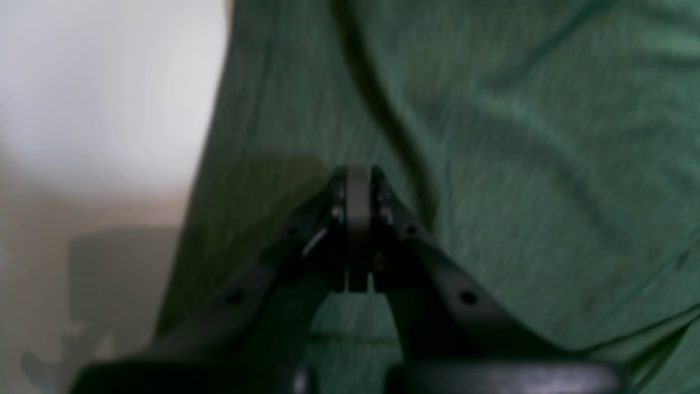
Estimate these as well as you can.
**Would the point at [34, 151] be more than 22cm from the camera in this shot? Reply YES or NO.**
NO

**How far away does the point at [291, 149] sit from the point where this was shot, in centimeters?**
approx. 12.9cm

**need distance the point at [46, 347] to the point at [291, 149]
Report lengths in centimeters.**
approx. 13.1cm

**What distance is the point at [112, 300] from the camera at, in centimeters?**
approx. 12.2cm

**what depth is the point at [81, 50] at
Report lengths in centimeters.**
approx. 11.4cm

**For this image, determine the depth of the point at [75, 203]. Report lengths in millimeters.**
approx. 117mm

